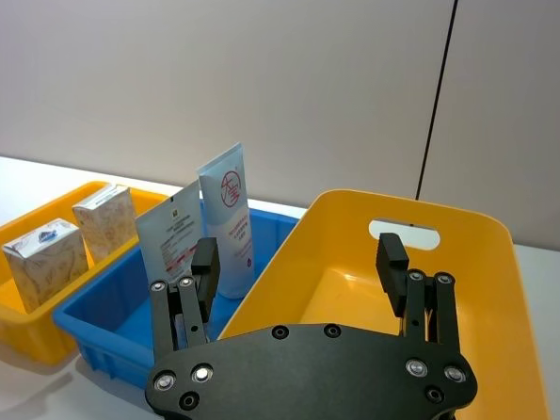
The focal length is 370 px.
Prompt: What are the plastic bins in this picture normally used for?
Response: Holding and sorting items

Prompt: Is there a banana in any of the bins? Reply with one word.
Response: No

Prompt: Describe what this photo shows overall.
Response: A black two-fingered gripper reaches over a white surface holding several plastic bins. Small patterned boxes sit in a yellow bin on the left, and a blue bin beside it holds a pale tube and a flat packet. A larger yellow bin with a handle slot stands on the right, against a plain light wall.

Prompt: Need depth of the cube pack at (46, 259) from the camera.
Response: 35.7 centimeters

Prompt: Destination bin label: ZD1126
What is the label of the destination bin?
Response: ZD1126

